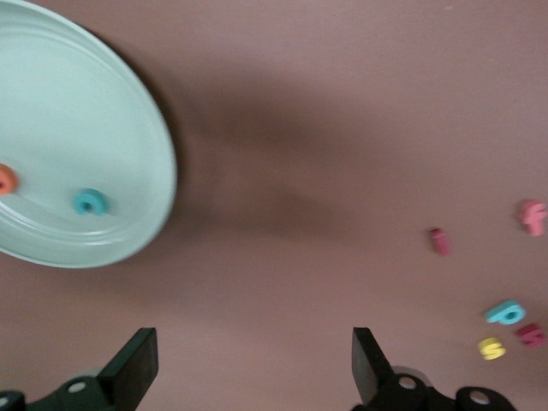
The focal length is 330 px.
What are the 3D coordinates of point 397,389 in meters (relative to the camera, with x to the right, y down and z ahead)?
(0.037, 0.055, 0.101)

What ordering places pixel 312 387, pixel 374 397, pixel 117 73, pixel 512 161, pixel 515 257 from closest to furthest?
pixel 374 397 → pixel 117 73 → pixel 512 161 → pixel 515 257 → pixel 312 387

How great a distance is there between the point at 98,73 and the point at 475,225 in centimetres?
32.5

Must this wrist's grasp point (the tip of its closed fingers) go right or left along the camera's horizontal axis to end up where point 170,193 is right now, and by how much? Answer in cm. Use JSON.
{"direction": "left", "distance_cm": 6.9}

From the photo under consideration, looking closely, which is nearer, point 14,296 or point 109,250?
point 109,250

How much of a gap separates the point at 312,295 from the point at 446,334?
15.7 cm

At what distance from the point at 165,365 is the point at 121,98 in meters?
0.296

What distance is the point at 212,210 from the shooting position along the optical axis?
0.935 feet

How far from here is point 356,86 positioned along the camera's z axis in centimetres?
23.8

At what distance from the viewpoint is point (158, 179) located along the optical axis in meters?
0.255

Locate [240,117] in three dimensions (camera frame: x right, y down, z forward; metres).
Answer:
(-0.027, -0.069, 0.249)

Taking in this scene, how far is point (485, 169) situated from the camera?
10.54 inches

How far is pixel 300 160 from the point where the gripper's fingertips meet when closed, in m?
0.145

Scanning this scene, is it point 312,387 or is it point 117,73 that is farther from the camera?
point 312,387

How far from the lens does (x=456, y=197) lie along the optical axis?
27.9 centimetres

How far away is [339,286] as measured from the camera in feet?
1.063

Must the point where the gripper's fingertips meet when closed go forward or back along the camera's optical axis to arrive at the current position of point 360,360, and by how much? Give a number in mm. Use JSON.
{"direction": "back", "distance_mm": 32}

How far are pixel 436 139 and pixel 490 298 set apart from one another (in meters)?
0.185

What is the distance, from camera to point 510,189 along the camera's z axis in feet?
0.905

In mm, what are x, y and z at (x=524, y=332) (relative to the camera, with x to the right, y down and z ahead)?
(260, 130, 346)

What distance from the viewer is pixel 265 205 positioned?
28.3 centimetres

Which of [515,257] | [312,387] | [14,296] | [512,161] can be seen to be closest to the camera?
[512,161]

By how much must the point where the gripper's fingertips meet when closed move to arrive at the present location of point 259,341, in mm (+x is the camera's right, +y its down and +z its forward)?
(-9, 81, 196)

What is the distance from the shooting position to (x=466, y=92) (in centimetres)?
24.0

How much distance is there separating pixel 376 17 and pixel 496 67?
0.094 metres

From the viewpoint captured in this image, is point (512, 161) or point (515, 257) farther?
point (515, 257)

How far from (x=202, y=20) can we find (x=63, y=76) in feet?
0.349
